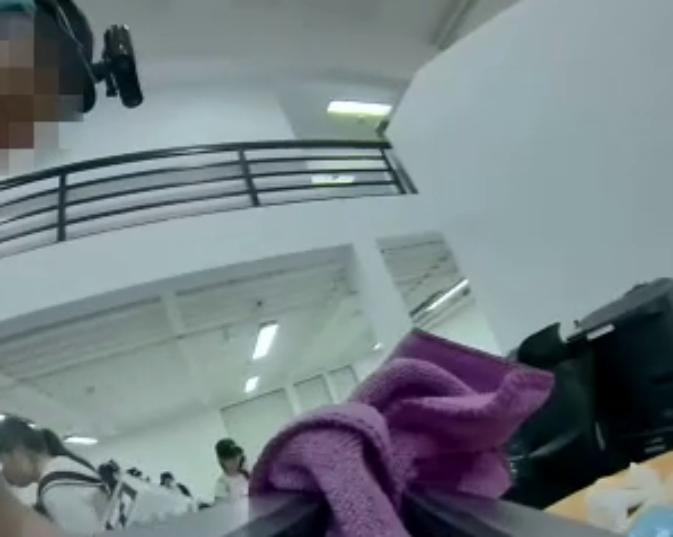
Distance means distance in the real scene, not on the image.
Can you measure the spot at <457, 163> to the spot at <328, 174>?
122 cm
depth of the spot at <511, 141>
223 cm
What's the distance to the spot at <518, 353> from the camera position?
159 cm
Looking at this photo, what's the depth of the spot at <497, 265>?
252 cm
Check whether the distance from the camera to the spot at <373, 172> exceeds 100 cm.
yes
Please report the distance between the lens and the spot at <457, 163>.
275 cm
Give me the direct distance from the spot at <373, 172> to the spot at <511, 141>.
155 cm
